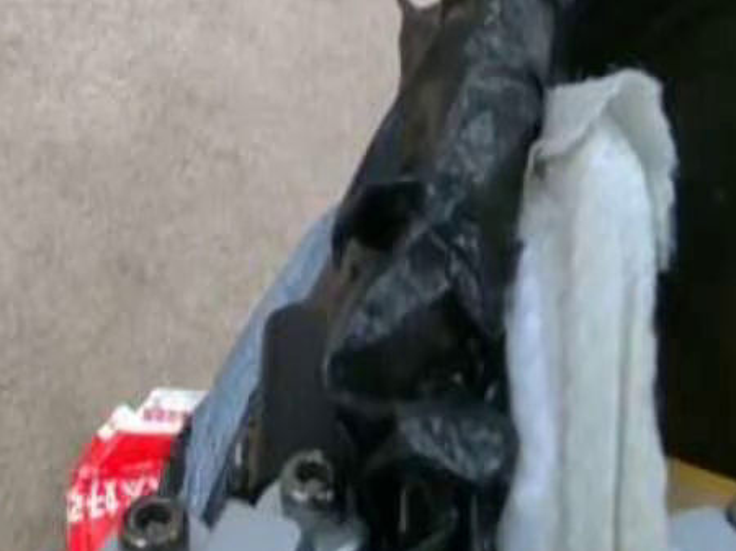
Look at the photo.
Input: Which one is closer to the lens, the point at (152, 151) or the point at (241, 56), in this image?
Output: Weighing the point at (152, 151) against the point at (241, 56) for camera distance, the nearer is the point at (152, 151).
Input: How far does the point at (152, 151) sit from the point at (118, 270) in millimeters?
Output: The distance from the point at (118, 270) to the point at (152, 151) is 118 mm.
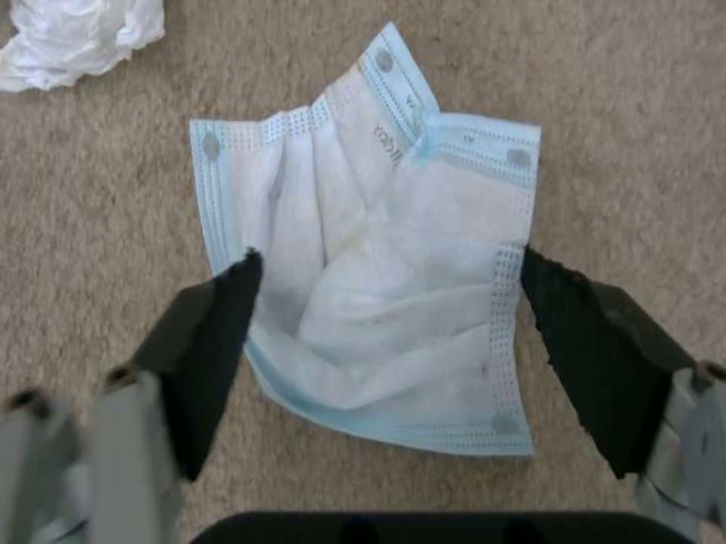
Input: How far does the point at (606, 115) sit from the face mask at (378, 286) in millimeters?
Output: The distance from the face mask at (378, 286) to the point at (606, 115) is 99 mm.
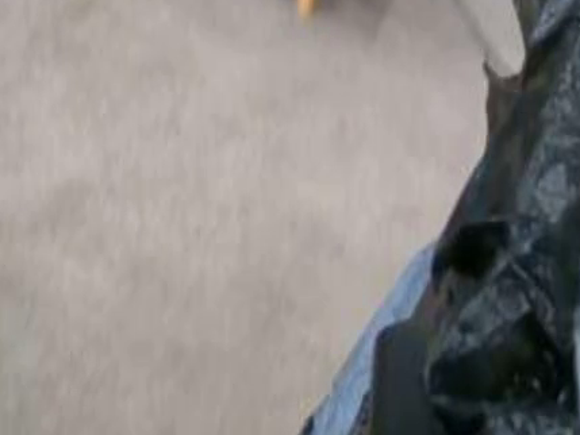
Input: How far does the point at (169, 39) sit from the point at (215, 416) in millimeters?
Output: The distance from the point at (215, 416) to the point at (169, 39) is 573 mm.
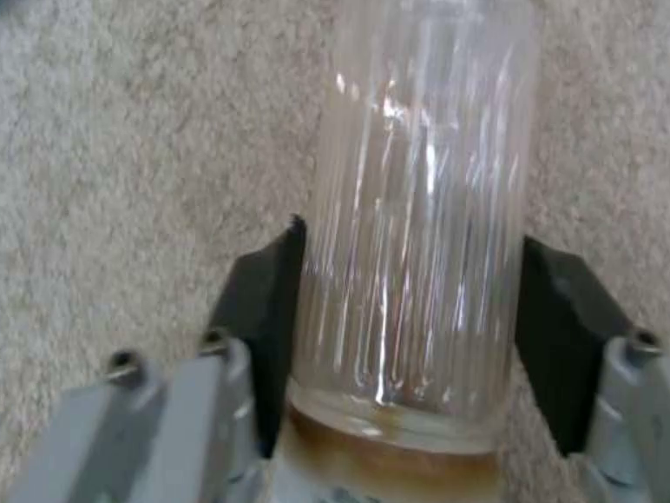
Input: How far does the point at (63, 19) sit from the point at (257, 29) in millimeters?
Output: The distance from the point at (257, 29) to the point at (63, 19) is 85 mm.
